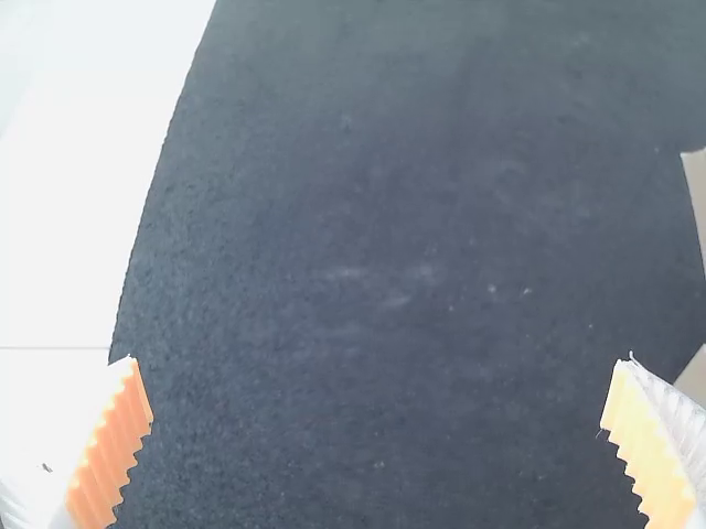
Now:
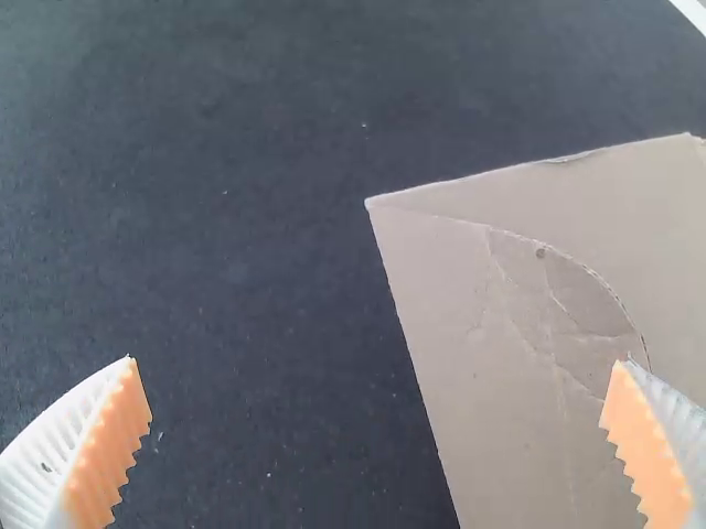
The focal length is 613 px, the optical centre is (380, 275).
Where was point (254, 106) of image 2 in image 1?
[590, 123]
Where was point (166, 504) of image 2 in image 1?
[524, 330]
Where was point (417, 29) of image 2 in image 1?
[688, 98]
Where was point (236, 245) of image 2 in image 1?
[582, 199]
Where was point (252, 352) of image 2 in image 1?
[589, 257]
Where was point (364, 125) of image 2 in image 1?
[657, 150]
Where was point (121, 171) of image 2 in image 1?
[504, 140]
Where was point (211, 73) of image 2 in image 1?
[560, 96]
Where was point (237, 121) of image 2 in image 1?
[580, 130]
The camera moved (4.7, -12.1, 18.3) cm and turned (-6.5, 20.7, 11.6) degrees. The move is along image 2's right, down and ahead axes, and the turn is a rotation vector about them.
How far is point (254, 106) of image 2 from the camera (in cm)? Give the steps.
In image 1: (590, 123)
Lens distortion: too large to triangulate
Depth ≈ 38.6 cm
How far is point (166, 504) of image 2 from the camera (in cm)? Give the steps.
In image 1: (524, 330)
Lens distortion: too large to triangulate
Depth ≈ 24.8 cm
